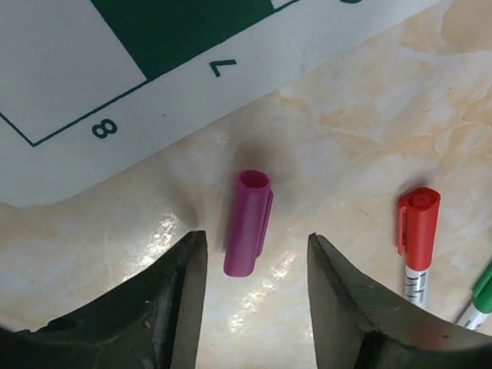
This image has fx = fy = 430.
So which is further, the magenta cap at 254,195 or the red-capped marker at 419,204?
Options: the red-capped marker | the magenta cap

the red-capped marker

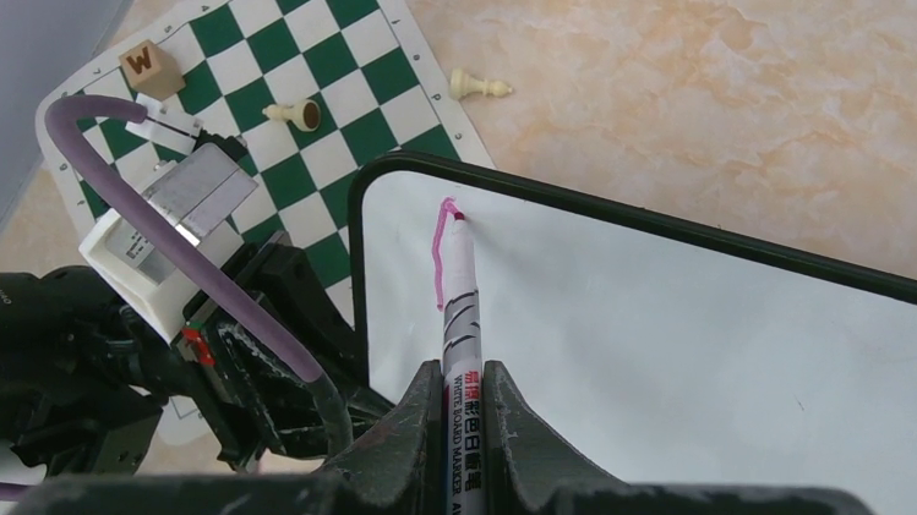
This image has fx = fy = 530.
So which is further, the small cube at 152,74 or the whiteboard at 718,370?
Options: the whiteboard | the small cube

the small cube

